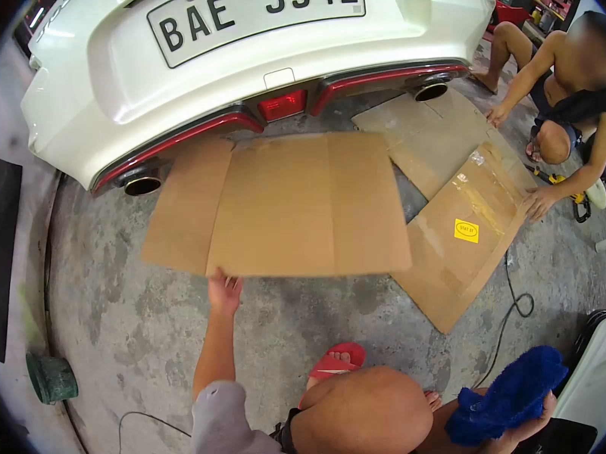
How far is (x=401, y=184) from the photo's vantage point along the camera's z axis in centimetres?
71.5

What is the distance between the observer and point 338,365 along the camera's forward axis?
0.528 m

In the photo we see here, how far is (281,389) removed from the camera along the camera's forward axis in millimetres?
561

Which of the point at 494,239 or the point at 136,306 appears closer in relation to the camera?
the point at 494,239

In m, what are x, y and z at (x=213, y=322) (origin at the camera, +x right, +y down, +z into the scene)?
(-0.198, 0.209, 0.453)

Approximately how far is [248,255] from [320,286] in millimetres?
219

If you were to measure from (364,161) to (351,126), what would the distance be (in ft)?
0.661

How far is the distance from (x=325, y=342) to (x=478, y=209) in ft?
2.179

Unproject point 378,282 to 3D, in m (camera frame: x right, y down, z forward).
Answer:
(0.215, 0.161, 0.630)

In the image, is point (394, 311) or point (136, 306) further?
point (136, 306)

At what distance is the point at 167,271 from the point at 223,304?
38.0 cm

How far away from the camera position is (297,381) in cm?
56.7

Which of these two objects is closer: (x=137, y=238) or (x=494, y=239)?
(x=494, y=239)

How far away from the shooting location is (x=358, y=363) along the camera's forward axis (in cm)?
53.5

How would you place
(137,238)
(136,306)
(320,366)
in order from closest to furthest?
1. (320,366)
2. (136,306)
3. (137,238)

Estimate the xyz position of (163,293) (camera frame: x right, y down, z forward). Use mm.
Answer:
(-493, 235, 689)

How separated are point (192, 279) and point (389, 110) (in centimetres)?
97.6

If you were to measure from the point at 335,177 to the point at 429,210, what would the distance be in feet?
1.054

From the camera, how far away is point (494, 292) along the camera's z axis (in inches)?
22.41

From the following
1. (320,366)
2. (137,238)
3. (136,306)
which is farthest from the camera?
(137,238)

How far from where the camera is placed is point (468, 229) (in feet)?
2.061

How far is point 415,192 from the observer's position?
2.313ft

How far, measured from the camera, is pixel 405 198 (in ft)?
2.305
